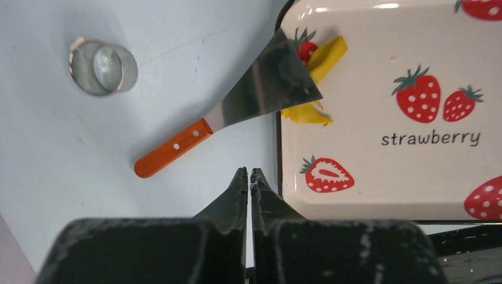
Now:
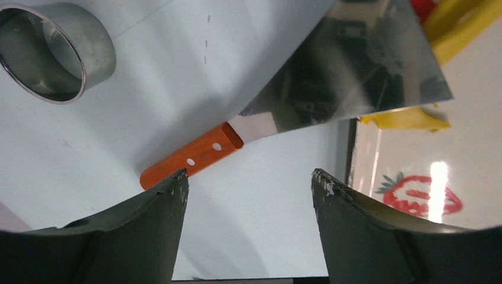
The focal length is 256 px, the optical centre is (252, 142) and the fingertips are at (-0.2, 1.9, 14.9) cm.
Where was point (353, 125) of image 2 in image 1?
[278, 122]
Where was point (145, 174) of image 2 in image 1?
[140, 160]
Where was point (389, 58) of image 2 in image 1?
[290, 77]
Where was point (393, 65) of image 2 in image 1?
[293, 80]
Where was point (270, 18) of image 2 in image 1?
[232, 58]
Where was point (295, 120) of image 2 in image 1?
[246, 116]
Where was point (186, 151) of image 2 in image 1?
[174, 138]
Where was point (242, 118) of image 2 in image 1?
[213, 114]
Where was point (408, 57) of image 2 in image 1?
[299, 76]
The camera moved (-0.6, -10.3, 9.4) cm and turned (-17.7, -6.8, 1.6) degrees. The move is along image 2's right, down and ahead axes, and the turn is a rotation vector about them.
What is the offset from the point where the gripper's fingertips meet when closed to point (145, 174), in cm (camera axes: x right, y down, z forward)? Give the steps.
Same point in image 1: (140, 160)
Lens distortion: small
Without the rotation = (140, 160) rotated by (17.7, 6.8, -1.6) degrees = (172, 83)
Disparity in y = 83 - 174 = -91 px
Pixels from centre = 83 - 142 = -59 px
Depth = (focal length * move down - pixels from centre * move ahead) / disparity = (256 * (-10.3) - (-59) * 9.4) / (-91) = (-2636.8 - (-554.6)) / (-91) = -2082.2 / (-91) = 22.9 cm
Right of the camera = (x - centre x) * depth / focal length = (145 - 252) * 22.9 / 256 = -9.6 cm
Down from the camera = (y - centre y) * depth / focal length = (174 - 142) * 22.9 / 256 = 2.9 cm
Offset = (right, down, depth) - fingertips = (-9.6, 2.9, 22.9) - (-0.2, 1.9, 14.9) = (-9.4, 1.0, 8.0) cm
Between the fingers? no
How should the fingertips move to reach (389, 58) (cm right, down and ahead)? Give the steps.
Same point in image 1: (290, 77)
Lens distortion: small
Without the rotation = (290, 77) rotated by (17.7, 6.8, -1.6) degrees = (327, -23)
Disparity in y = -23 - 58 = -81 px
Pixels from centre = -23 - 142 = -165 px
Depth = (focal length * move down - pixels from centre * move ahead) / disparity = (256 * (-10.3) - (-165) * 9.4) / (-81) = (-2636.8 - (-1551)) / (-81) = -1085.8 / (-81) = 13.4 cm
Right of the camera = (x - centre x) * depth / focal length = (389 - 252) * 13.4 / 256 = 7.2 cm
Down from the camera = (y - centre y) * depth / focal length = (58 - 142) * 13.4 / 256 = -4.4 cm
Offset = (right, down, depth) - fingertips = (7.2, -4.4, 13.4) - (-0.2, 1.9, 14.9) = (7.4, -6.3, -1.5) cm
Between the fingers? no
